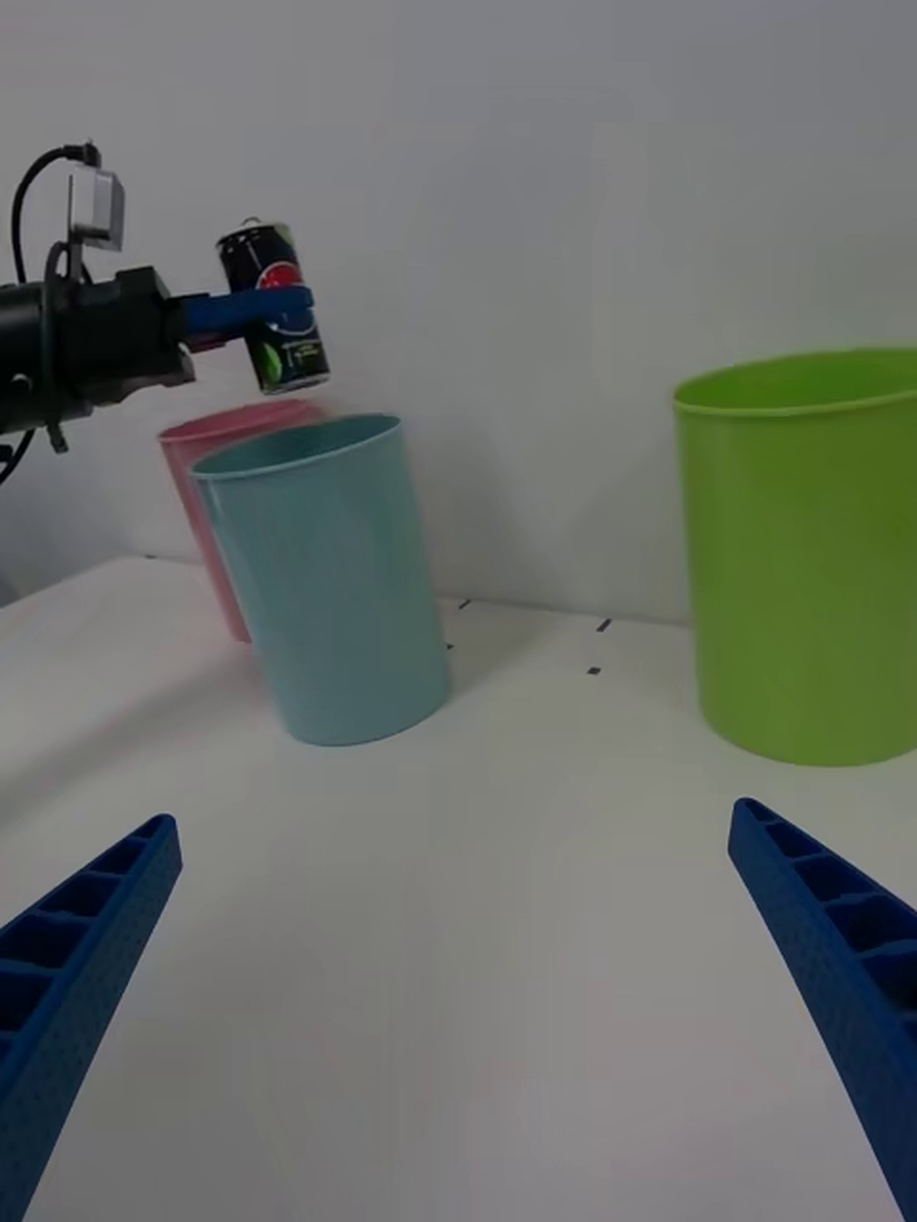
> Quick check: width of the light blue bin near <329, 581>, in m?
Around 0.14 meters
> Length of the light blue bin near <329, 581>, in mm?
Around 260 millimeters
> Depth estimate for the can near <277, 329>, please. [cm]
Around 45 centimeters
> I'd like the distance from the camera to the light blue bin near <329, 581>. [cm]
Around 51 centimeters
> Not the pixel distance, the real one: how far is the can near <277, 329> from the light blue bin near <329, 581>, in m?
Around 0.16 meters
